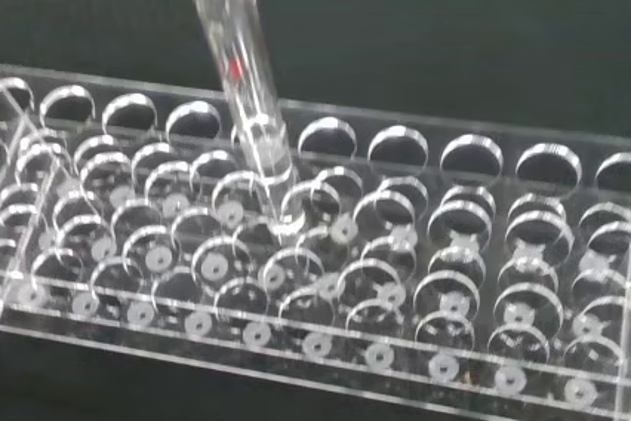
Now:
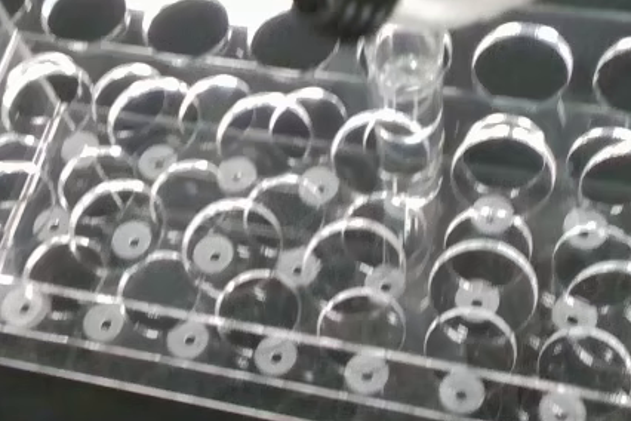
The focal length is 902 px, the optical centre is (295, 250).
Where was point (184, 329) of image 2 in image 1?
[138, 308]
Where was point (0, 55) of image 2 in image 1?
[14, 134]
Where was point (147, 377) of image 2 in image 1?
[115, 339]
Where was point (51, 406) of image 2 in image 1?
[51, 360]
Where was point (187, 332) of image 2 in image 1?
[140, 310]
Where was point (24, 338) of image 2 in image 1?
[33, 314]
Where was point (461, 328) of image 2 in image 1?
[319, 303]
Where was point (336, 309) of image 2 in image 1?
[238, 292]
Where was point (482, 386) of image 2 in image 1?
[331, 339]
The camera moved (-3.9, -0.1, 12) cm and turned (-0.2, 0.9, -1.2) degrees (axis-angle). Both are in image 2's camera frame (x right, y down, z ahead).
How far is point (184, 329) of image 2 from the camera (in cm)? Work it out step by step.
Match in image 1: (138, 308)
Lens distortion: small
Without the rotation = (138, 308) rotated by (0.2, -0.9, 1.2) degrees = (122, 302)
Disparity in x = 122 - 184 = -62 px
Pixels from centre = 122 - 295 = -173 px
Depth = (focal length * move right - pixels from centre * move ahead) / disparity = (902 * (-3.9) - (-173) * 12) / (-62) = (-3517.8 - (-2076)) / (-62) = -1441.8 / (-62) = 23.3 cm
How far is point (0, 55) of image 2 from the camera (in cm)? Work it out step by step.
Match in image 1: (14, 134)
Lens distortion: small
Without the rotation = (14, 134) rotated by (0.2, -0.9, 1.2) degrees = (1, 124)
Disparity in y = 124 - 55 = 69 px
Pixels from centre = 124 - 250 = -126 px
Depth = (focal length * move down - pixels from centre * move ahead) / disparity = (902 * (-0.1) - (-126) * 12) / 69 = (-90.2 - (-1512)) / 69 = 1421.8 / 69 = 20.6 cm
